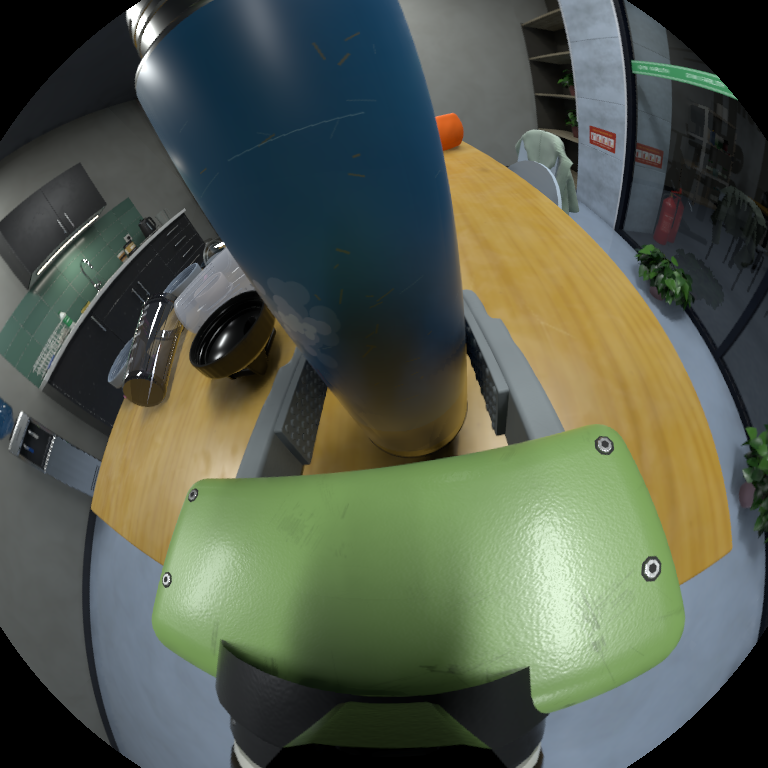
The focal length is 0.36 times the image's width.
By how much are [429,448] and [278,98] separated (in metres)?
0.153

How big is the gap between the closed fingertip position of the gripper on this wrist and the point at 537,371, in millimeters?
120

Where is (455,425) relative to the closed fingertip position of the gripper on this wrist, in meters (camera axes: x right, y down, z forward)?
(0.036, 0.057, 0.001)

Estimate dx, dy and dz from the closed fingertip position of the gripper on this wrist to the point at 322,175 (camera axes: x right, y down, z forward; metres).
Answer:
(-0.014, -0.003, -0.104)

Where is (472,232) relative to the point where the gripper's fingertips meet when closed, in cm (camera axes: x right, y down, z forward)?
(11.1, -16.1, 16.1)

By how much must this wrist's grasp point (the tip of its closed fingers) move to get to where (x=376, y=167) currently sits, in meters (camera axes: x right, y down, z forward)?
(-0.004, -0.006, -0.102)

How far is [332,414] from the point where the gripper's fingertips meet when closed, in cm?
9.9

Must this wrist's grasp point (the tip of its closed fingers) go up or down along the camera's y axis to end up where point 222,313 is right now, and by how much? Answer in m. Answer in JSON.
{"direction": "up", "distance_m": 0.044}

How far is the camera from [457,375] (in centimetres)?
11.1

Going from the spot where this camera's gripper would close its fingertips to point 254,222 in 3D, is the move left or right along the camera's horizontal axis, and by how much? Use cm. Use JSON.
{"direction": "left", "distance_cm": 2.9}

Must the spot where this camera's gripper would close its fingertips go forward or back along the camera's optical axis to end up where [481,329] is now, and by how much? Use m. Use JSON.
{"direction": "back", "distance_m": 0.048}

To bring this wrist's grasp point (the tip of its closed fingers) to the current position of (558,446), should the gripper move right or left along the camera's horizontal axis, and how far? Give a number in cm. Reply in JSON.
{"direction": "right", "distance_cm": 2.9}

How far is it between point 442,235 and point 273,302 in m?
0.048

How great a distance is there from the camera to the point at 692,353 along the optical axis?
735mm

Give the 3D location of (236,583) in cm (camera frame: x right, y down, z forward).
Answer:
(-2.8, 3.8, 3.7)

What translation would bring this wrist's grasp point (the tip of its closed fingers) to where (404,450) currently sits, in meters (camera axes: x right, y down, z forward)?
(0.008, 0.070, 0.003)

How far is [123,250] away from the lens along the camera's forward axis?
64.87 inches

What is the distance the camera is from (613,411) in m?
0.146

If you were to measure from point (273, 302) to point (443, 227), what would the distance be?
0.049 m

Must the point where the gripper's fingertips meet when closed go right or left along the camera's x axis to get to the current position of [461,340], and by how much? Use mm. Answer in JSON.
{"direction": "right", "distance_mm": 26}
